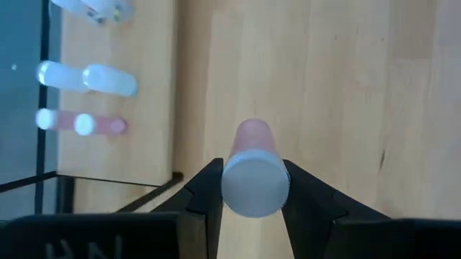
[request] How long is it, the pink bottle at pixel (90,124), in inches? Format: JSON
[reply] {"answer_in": 2.6}
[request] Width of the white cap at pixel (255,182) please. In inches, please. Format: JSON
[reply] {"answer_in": 1.0}
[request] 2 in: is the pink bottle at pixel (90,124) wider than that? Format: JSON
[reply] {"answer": false}
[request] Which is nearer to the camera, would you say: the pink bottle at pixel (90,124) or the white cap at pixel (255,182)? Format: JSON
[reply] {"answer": "white cap"}
